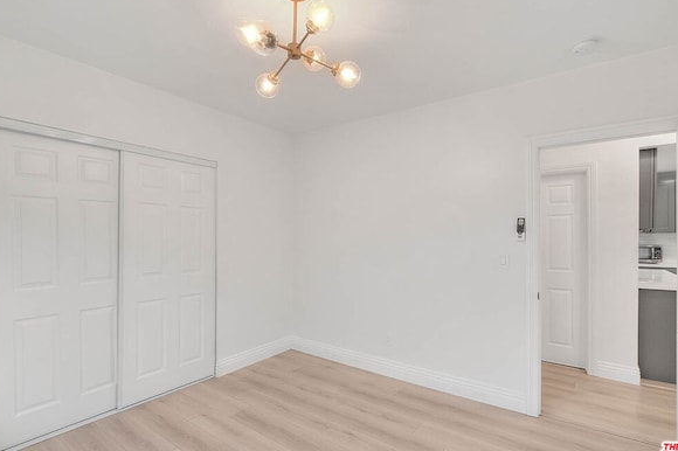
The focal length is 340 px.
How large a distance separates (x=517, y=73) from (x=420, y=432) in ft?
9.08

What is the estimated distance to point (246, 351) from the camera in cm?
371

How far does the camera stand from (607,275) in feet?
11.1

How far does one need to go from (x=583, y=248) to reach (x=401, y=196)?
2.07 metres

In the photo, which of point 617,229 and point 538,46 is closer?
point 538,46

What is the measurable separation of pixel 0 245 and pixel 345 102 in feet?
9.11

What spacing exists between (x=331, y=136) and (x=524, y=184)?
2.11m

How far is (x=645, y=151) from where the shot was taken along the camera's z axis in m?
4.04

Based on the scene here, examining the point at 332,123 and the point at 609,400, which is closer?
the point at 609,400

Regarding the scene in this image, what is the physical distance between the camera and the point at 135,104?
2.85 meters

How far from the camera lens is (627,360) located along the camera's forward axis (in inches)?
129

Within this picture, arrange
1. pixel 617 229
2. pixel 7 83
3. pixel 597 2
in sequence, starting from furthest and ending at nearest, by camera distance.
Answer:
1. pixel 617 229
2. pixel 7 83
3. pixel 597 2

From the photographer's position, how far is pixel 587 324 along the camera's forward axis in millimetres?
3494

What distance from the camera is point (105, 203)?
107 inches

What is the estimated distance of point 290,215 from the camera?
4.31 m

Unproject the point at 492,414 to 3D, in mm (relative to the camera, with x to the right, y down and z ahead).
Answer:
(1227, 1508, 2703)

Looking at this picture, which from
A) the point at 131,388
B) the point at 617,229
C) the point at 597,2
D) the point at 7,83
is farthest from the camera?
the point at 617,229

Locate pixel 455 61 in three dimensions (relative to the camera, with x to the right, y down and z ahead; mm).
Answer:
(828, -1166, 2464)

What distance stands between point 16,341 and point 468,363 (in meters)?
3.39

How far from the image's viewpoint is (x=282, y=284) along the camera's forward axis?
4.17 metres

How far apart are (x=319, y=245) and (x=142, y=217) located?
73.9 inches

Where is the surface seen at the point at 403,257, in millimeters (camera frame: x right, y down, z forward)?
(646, 322, 3410)

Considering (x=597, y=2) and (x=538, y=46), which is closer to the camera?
(x=597, y=2)
